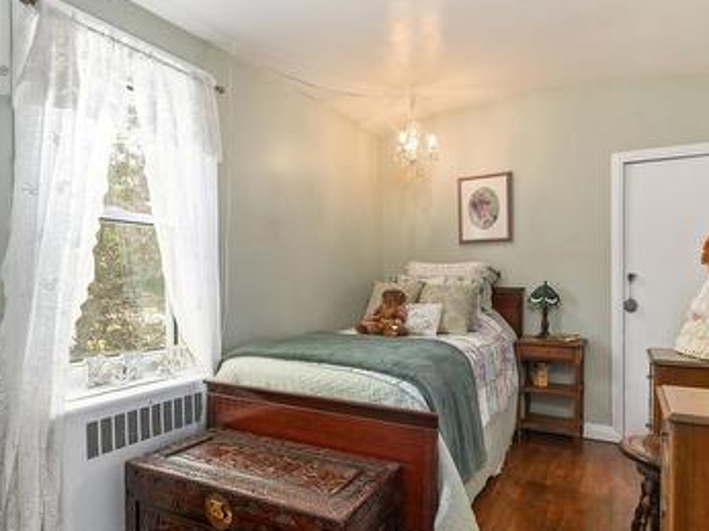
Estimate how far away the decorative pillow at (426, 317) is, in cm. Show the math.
Opposite edges: (405, 319), (440, 319)
Actual span ≈ 23.1 cm
Apparent span = 440 - 405 = 35 px
Focal length ≈ 460 px
Depth = focal length * actual span / apparent span = 460 * 23.1 / 35 = 303.6 cm
